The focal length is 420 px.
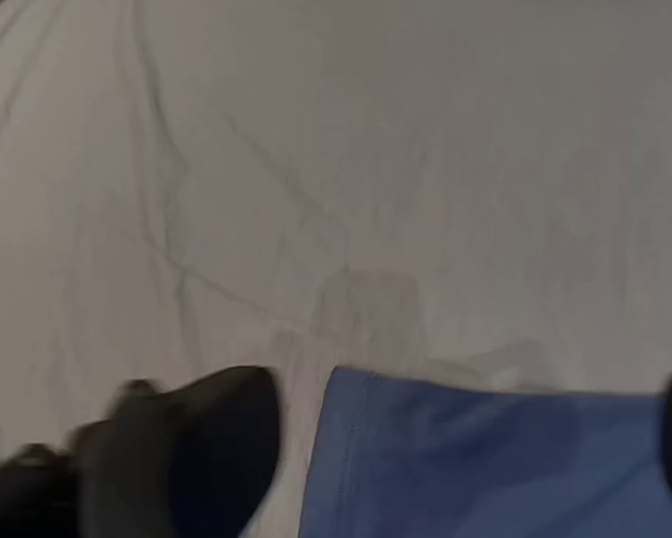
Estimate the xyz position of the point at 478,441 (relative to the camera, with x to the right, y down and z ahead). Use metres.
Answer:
(0.056, 0.077, 0.172)

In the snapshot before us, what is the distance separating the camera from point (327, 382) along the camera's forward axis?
7.70 inches

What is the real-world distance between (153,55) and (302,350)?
291 mm

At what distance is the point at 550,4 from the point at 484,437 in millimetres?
387

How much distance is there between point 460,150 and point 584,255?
0.099 metres

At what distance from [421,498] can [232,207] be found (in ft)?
0.584

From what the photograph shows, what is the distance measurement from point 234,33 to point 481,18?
0.221 meters

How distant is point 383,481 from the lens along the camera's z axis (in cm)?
17.2

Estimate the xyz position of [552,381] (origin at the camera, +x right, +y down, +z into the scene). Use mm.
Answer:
(95, 57, 177)

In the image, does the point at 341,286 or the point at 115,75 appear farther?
the point at 115,75

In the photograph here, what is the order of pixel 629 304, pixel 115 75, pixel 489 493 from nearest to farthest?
pixel 489 493, pixel 629 304, pixel 115 75

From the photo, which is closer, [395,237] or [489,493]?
[489,493]

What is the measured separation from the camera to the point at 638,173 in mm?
219

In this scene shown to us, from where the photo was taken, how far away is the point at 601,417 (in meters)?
0.164

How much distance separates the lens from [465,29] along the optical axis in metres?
0.304

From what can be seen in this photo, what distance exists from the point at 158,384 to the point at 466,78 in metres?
0.275

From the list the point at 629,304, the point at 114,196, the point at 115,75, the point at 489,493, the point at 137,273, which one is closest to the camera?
the point at 489,493

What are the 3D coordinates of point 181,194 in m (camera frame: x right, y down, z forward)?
(-0.097, -0.040, 0.255)

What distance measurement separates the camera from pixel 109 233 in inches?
9.81

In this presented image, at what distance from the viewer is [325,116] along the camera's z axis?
271 mm

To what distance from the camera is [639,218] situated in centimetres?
20.5

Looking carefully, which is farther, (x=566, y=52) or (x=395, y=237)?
(x=566, y=52)

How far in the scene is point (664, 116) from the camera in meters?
0.237
